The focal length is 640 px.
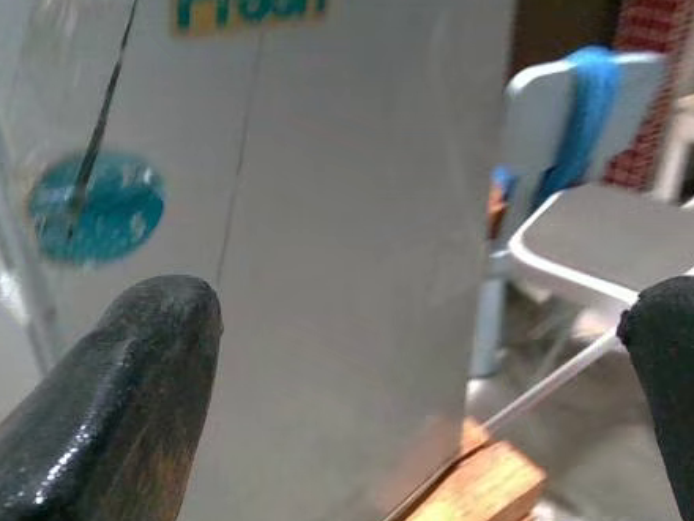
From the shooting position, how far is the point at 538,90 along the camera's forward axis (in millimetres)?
973

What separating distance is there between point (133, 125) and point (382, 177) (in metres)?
0.22

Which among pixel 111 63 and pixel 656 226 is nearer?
pixel 111 63

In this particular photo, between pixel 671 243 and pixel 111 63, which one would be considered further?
pixel 671 243

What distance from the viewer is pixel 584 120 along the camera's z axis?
1.04 metres

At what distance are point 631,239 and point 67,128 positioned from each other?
2.676 feet

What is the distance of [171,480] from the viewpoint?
8.0cm

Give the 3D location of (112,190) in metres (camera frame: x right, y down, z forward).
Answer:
(-0.123, -0.037, 0.343)

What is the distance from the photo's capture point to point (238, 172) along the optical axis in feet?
1.31

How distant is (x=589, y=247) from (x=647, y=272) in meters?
0.09

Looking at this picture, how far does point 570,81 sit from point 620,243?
0.28 m

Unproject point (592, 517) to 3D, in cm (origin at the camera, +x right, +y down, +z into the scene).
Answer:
(38.8, 40.6, 98.0)

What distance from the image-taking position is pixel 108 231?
1.149ft

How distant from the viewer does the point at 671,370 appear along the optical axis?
0.284ft

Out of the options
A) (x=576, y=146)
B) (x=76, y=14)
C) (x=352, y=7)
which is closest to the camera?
(x=76, y=14)

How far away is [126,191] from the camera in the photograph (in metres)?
0.35

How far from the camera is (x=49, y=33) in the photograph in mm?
296
